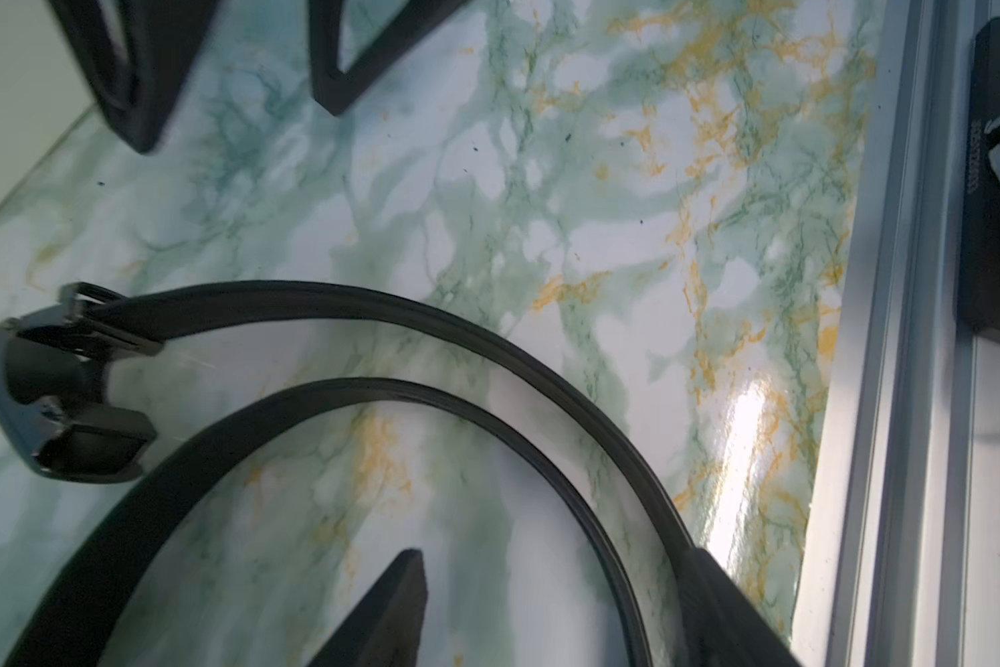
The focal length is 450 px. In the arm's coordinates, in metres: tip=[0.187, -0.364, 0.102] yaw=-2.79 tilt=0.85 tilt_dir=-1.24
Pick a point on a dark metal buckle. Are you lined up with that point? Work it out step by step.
Dark metal buckle: pixel (42, 357)
Going straight down, the gripper lands at: (532, 546)
Gap right in the picture ~ -0.187 m
Gap up in the picture ~ 0.063 m
Picture right, in the arm's axes = (cos(yaw), sin(yaw)) = (cos(-2.79), sin(-2.79)) = (-0.939, -0.344)
Picture up, in the arm's axes = (-sin(yaw), cos(yaw)) = (0.344, -0.939)
Move = gap right * picture right + gap up * picture up = -0.187 * (-0.939, -0.344) + 0.063 * (0.344, -0.939) = (0.197, 0.005) m
New position = tip + move = (0.187, -0.364) + (0.197, 0.005) = (0.384, -0.359) m
Length of the move = sqrt(0.197**2 + 0.005**2) = 0.197 m
Lined up (within 0.02 m)? 0.197 >= 0.02, so no
